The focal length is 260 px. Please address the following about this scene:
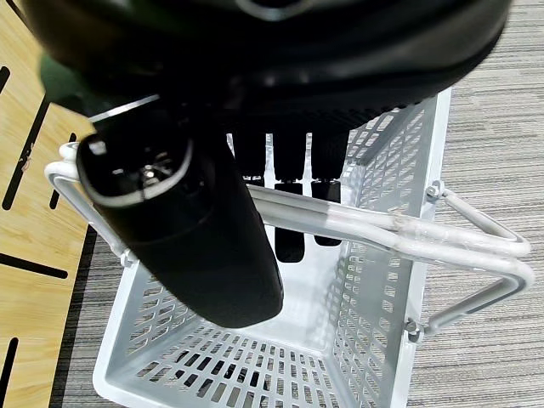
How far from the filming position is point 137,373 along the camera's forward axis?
0.838 ft

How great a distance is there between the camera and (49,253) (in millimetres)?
520

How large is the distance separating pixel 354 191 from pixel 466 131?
58.6cm

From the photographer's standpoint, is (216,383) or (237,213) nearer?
(237,213)

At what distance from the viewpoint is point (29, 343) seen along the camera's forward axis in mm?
456

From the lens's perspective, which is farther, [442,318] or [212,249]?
[442,318]

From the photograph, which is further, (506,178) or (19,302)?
(506,178)

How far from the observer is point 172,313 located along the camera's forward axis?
0.308m

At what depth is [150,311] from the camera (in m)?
0.280

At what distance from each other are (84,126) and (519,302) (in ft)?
3.624

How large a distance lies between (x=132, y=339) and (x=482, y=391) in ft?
2.099

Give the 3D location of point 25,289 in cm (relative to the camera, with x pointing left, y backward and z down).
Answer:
(44.4, -46.0, 13.9)

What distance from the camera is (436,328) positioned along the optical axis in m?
0.203

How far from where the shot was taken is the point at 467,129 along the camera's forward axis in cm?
75.9

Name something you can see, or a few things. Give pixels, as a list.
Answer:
- white plastic wire-handled basket [357,340]

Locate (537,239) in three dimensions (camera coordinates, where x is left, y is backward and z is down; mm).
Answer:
(-635, -603, 64)

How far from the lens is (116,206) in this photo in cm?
5.5

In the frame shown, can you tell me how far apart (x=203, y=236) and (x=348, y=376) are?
295 mm
